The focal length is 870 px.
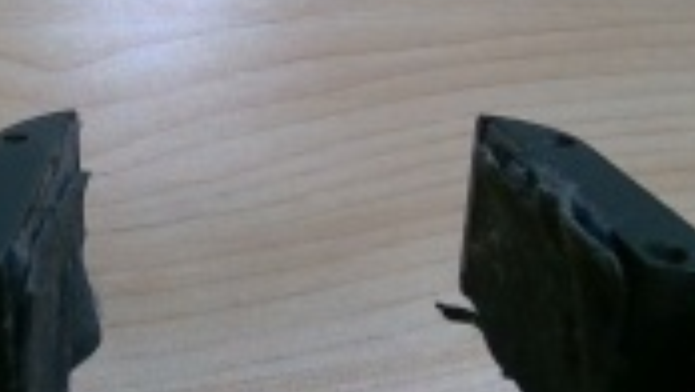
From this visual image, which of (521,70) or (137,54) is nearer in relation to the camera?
(137,54)

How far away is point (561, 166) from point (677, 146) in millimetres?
126

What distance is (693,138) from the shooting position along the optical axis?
0.215 metres

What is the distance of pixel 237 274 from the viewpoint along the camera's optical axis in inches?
5.83

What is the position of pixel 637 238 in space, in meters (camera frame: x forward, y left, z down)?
(0.082, -0.025, 0.004)

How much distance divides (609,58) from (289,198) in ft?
0.340

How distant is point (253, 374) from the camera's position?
5.38 inches

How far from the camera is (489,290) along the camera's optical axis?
106 mm

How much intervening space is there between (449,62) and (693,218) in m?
0.060

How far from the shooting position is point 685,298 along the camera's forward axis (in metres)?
0.079

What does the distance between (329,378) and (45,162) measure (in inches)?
2.72

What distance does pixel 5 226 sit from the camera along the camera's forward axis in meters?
0.074

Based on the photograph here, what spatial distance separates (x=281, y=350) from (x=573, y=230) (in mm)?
66

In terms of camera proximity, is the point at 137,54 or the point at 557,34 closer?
the point at 137,54

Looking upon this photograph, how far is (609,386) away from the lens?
0.082m

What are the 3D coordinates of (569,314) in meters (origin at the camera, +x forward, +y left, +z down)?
(0.088, -0.021, 0.011)

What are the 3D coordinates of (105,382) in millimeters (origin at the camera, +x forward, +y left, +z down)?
(127, 36, 28)

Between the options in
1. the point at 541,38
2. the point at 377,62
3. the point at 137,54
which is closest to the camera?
the point at 137,54

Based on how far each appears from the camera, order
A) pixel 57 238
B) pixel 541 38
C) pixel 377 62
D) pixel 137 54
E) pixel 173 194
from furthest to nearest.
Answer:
pixel 541 38 → pixel 377 62 → pixel 137 54 → pixel 173 194 → pixel 57 238

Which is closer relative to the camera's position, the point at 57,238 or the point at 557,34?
the point at 57,238

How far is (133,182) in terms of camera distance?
15.4 cm

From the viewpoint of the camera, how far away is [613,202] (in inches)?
3.48
